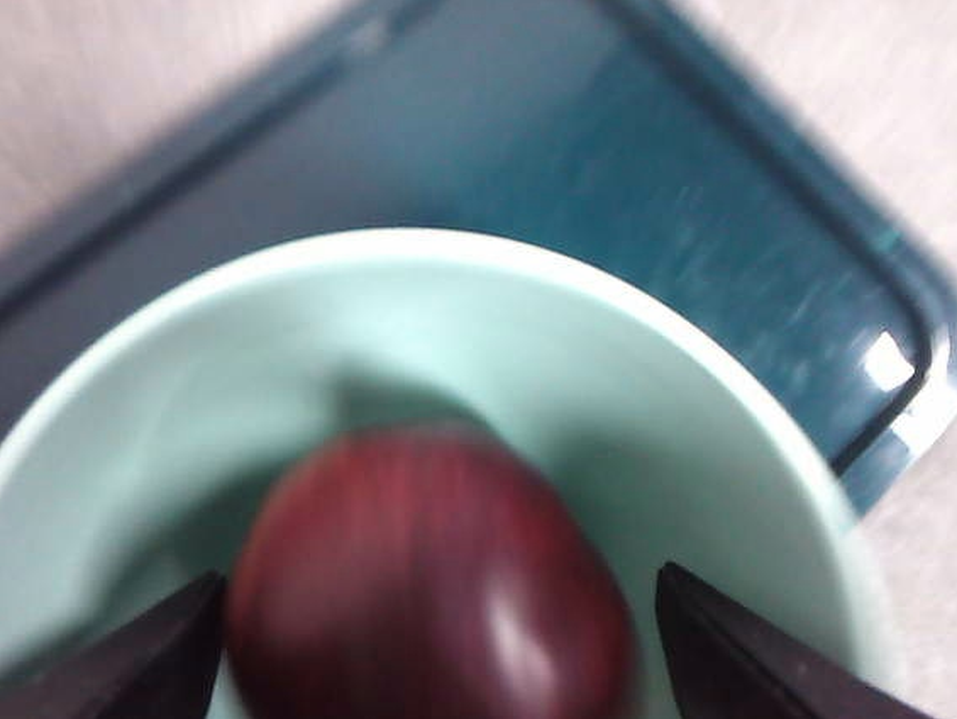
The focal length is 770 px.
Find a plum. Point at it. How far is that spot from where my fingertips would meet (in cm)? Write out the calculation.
Where the fingertips would meet: pixel (450, 589), depth ≈ 12.3 cm
Plum: pixel (432, 626), depth ≈ 9.6 cm
Ahead = object depth - fingertip depth = 9.6 - 12.3 = -2.7 cm
Right of the fingertips ≈ -0.2 cm
Down from the fingertips ≈ -0.2 cm
Straight-line distance = √(ahead² + right² + down²) = √((-2.7)² + (-0.2)² + (-0.2)²) = 2.7 cm
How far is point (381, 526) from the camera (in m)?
0.10
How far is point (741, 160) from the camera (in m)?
0.18
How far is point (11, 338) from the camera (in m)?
0.16
